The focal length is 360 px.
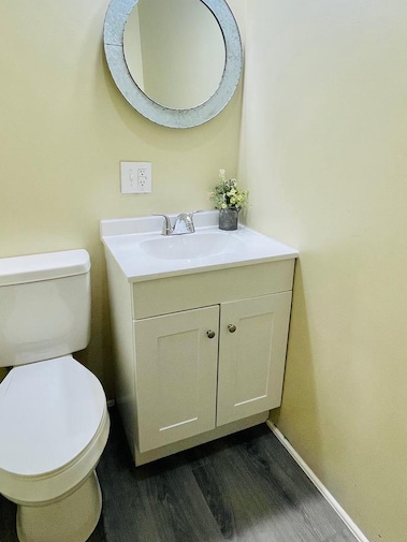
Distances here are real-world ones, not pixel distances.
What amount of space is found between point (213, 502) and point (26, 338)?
91 centimetres

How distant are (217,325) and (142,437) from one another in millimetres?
491

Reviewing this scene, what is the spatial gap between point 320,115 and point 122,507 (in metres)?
1.53

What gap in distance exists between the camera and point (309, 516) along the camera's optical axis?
1324 millimetres

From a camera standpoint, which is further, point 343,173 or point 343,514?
point 343,514

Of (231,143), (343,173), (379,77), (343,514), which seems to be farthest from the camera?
(231,143)

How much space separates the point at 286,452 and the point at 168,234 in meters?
1.05

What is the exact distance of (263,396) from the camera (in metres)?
1.55

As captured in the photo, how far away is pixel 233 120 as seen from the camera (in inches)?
62.5

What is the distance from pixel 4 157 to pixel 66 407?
2.94 ft

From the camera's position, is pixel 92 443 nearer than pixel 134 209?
Yes

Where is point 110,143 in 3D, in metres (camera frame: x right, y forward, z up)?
(-0.37, 1.43, 0.51)

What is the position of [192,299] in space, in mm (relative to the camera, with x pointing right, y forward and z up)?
(-35, 1241, -94)

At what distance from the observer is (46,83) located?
1.28 m

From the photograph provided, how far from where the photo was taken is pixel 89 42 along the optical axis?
129 cm

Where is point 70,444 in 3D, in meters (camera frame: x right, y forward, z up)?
(-0.37, 1.04, -0.48)

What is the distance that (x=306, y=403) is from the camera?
1.44 m

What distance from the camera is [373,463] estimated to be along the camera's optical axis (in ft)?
3.78

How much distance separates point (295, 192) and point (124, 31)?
87 centimetres

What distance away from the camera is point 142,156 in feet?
4.89

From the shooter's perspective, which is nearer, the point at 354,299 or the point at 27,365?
the point at 354,299

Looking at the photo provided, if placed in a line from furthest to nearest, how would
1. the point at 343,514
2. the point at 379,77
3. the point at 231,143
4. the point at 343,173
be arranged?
the point at 231,143 > the point at 343,514 > the point at 343,173 > the point at 379,77

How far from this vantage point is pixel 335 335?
4.02 ft
